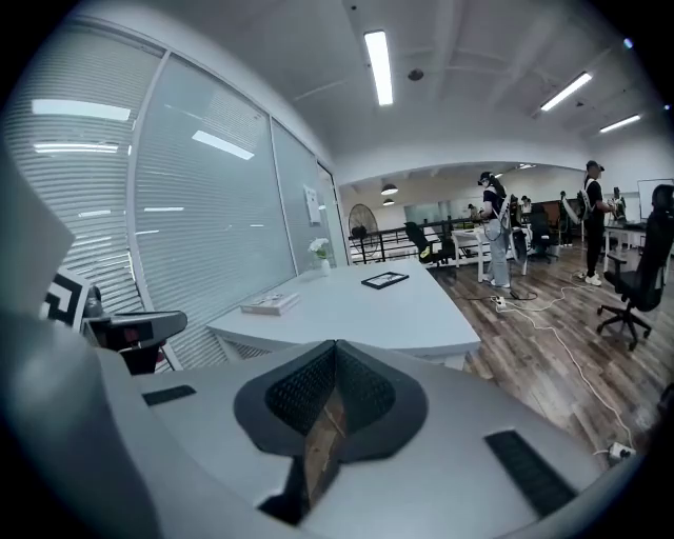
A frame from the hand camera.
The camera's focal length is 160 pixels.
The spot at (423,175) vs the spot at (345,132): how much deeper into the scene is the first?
0.67 m
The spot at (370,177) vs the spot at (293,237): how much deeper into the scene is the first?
1.50 m
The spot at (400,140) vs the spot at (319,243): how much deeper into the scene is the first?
1.43 m
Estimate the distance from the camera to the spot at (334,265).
2.34 m
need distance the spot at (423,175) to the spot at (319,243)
3.89 m
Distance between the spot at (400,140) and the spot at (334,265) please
2.76 m
